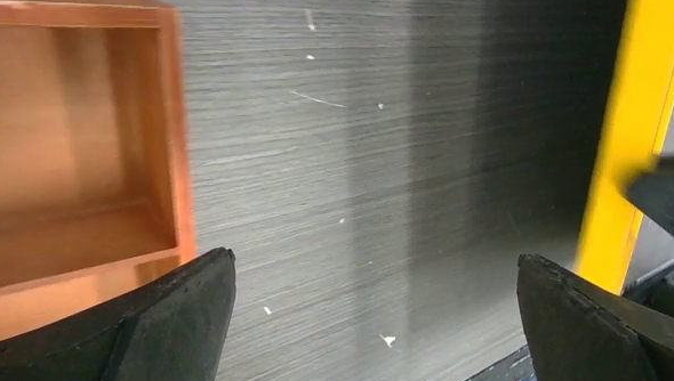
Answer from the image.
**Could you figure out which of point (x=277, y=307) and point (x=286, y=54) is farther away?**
point (x=277, y=307)

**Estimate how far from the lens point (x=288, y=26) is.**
239 millimetres

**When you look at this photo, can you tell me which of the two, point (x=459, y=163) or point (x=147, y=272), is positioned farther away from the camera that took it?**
point (x=459, y=163)

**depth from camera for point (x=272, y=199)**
272 millimetres

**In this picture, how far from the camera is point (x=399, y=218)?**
332 millimetres

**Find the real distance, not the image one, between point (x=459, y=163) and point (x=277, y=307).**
158 millimetres

